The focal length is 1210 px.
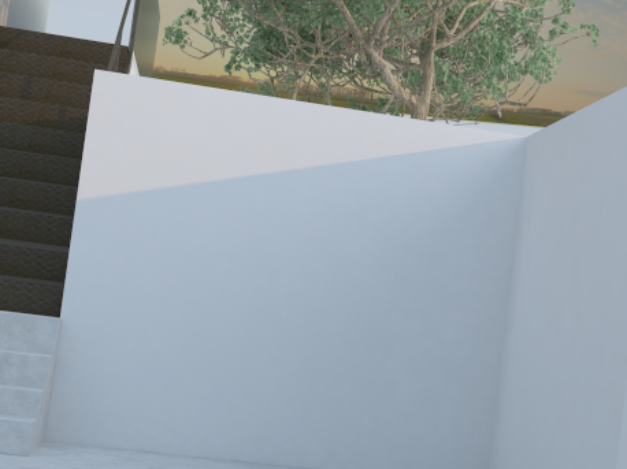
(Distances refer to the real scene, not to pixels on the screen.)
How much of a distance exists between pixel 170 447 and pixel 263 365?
0.74m

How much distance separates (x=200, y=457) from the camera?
7342mm

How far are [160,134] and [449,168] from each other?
1.80 meters

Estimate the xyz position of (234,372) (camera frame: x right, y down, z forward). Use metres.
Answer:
(-0.48, 0.85, 7.42)

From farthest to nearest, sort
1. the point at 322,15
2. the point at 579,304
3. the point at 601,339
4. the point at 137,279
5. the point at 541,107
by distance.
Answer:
1. the point at 541,107
2. the point at 322,15
3. the point at 137,279
4. the point at 579,304
5. the point at 601,339

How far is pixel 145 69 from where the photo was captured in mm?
12011

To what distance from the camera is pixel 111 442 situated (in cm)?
732

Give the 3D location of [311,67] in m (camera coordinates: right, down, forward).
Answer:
(-0.02, -2.22, 16.21)

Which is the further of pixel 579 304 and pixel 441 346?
pixel 441 346

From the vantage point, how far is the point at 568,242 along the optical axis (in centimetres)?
649

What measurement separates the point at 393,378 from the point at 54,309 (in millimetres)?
2121

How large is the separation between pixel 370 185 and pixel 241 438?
1752mm

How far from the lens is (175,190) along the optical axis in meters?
7.45

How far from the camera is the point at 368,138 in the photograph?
299 inches

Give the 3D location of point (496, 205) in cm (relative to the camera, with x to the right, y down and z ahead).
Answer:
(116, -18, 764)

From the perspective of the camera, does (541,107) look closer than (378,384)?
No

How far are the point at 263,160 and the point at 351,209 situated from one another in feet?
2.03

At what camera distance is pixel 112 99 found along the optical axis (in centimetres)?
745

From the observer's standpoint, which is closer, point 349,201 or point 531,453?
point 531,453

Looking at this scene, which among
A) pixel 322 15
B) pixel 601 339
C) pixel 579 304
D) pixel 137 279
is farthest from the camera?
pixel 322 15

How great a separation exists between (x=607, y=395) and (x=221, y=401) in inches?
106

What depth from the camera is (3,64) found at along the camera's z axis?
9524mm

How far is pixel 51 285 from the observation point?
7.75 m
